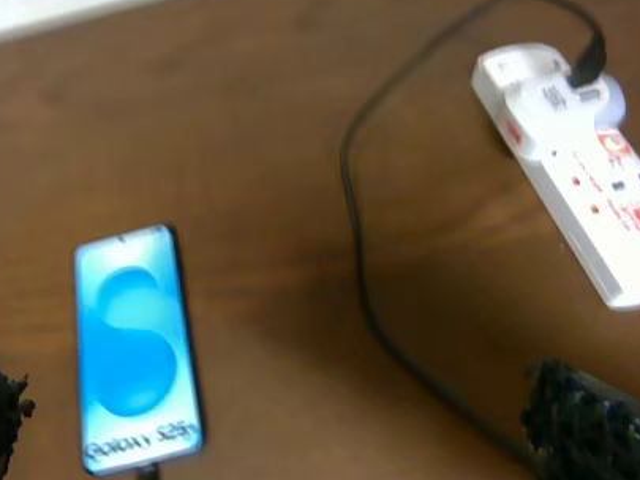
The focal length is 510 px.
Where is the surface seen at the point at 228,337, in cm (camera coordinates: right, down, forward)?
(-6.1, 6.4, 33.3)

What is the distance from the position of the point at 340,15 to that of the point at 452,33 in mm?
100

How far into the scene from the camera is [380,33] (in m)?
0.455

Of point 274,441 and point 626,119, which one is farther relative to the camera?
point 626,119

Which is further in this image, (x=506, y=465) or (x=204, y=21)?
(x=204, y=21)

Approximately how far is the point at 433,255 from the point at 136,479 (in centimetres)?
23.4

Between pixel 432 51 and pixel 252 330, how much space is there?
0.280 meters

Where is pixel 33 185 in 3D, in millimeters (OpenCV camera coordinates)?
(-235, -45, 396)

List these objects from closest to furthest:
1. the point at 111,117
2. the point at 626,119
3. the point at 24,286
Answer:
the point at 24,286
the point at 626,119
the point at 111,117

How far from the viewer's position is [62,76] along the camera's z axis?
451 millimetres

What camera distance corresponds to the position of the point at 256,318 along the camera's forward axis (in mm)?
338

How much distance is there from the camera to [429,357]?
1.059 ft

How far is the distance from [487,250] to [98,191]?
29.1 centimetres

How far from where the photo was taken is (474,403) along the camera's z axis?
1.015 feet

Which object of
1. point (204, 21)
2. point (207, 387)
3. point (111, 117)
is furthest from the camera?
point (204, 21)

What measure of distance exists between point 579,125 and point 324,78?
196 millimetres

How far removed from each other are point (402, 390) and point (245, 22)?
354 millimetres

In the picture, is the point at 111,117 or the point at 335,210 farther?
the point at 111,117

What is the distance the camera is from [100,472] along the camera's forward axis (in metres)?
0.292

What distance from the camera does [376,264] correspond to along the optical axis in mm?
353

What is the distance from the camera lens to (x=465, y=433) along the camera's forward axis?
302 mm

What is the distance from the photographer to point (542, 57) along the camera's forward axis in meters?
0.391

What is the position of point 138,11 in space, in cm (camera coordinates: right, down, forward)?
(-18.0, -22.7, 48.7)
